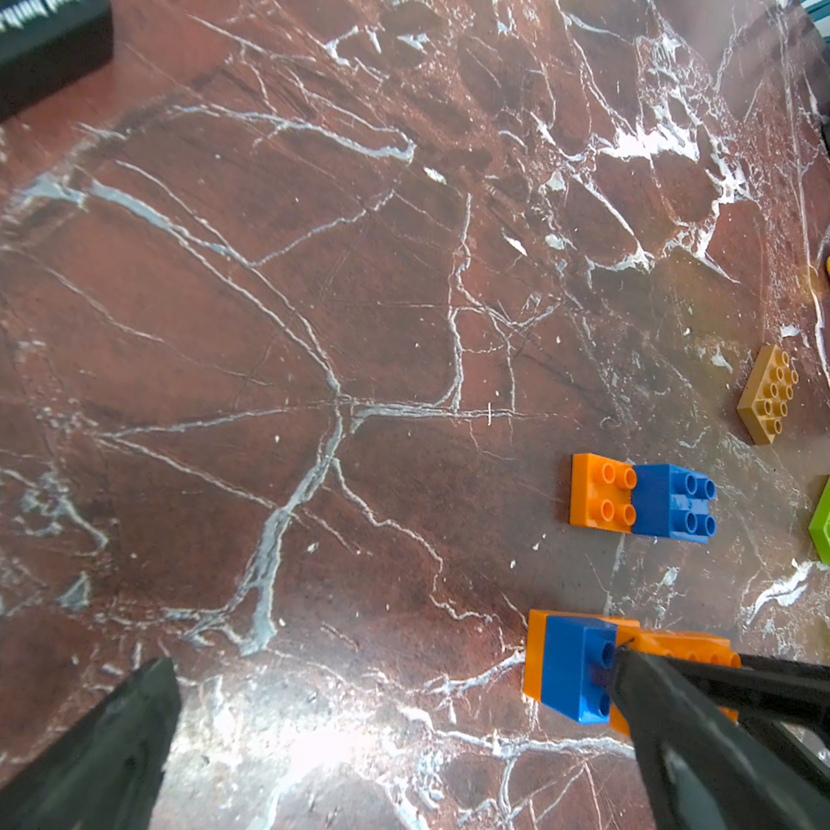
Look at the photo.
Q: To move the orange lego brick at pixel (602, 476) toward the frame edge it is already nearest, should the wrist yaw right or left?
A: Left
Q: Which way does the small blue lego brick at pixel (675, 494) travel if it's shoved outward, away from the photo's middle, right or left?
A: Right
